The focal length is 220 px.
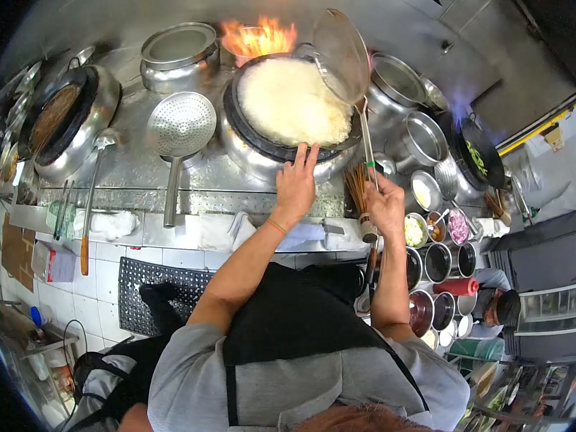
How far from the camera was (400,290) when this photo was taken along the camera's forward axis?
38.8cm

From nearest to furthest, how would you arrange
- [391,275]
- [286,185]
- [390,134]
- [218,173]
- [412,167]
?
[391,275] < [286,185] < [218,173] < [412,167] < [390,134]

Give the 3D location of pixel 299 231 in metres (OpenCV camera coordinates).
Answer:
(0.031, 0.042, 0.605)

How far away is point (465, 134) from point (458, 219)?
1.974 feet

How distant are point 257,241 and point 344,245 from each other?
1.007ft

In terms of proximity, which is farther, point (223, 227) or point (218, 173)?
point (218, 173)

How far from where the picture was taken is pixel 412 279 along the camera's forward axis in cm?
68.7

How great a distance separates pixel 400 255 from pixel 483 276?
3.565 ft

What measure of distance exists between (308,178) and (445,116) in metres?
1.07

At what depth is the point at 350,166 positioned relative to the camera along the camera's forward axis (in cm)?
77.6

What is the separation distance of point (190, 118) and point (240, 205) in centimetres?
34.6

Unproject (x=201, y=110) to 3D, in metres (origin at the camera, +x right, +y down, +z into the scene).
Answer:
(-0.288, -0.339, 0.628)

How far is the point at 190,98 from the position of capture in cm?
60.7

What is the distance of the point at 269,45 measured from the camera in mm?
596

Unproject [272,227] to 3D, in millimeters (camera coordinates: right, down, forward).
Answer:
(-32, 23, 449)

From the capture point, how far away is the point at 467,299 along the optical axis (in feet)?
2.02

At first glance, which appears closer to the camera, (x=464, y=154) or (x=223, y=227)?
(x=223, y=227)

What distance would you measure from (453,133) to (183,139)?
119.2 centimetres

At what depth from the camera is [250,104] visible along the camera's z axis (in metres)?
0.57

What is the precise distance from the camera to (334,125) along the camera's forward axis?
0.61 meters

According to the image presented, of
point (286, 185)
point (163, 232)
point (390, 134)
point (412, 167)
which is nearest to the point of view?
point (286, 185)

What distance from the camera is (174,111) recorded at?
23.91 inches

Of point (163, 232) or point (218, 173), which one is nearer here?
point (163, 232)
